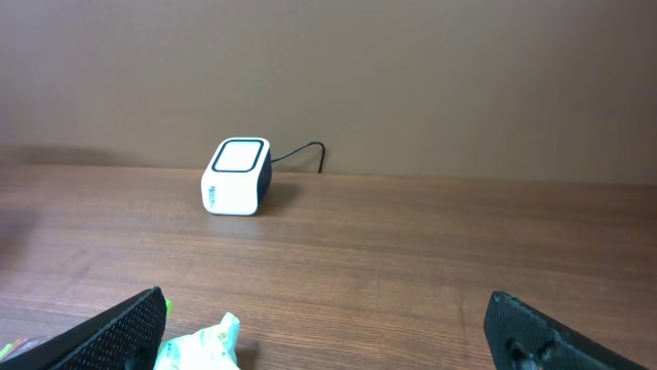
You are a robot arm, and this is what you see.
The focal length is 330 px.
Please work out how wide the white barcode scanner at (236, 180) is.
A. 20 millimeters
B. 35 millimeters
C. 104 millimeters
D. 60 millimeters
C
